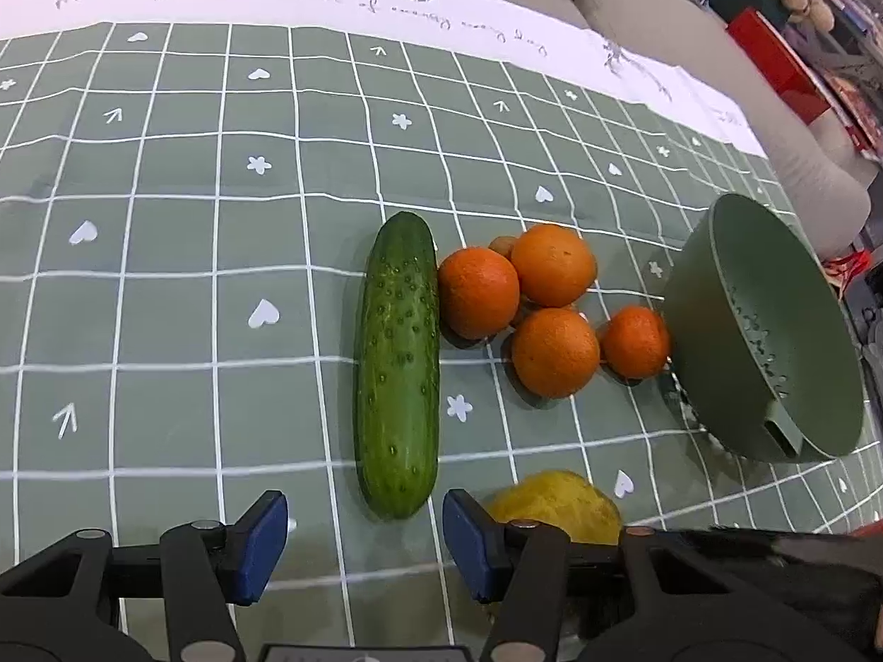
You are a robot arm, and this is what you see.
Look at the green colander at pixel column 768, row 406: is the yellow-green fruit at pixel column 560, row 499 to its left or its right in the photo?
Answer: Left
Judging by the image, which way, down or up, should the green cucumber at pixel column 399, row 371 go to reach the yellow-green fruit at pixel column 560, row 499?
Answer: Down
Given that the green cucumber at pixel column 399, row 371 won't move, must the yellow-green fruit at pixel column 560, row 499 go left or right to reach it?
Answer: Left
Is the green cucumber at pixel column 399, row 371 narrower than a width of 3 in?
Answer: Yep
